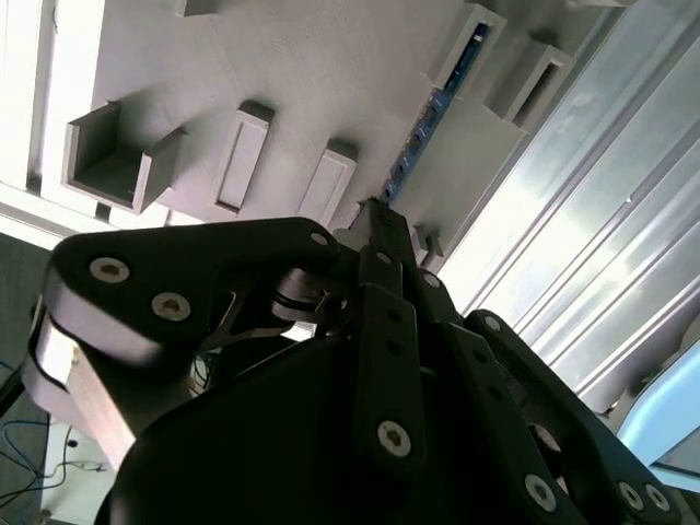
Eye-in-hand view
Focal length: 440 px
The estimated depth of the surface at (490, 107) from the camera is 21.0 cm.
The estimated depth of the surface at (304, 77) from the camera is 20.8 cm.
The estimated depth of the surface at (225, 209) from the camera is 23.5 cm.
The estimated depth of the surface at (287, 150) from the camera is 22.7 cm.
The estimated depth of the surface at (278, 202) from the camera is 24.3 cm.
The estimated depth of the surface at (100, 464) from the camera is 157.2 cm.
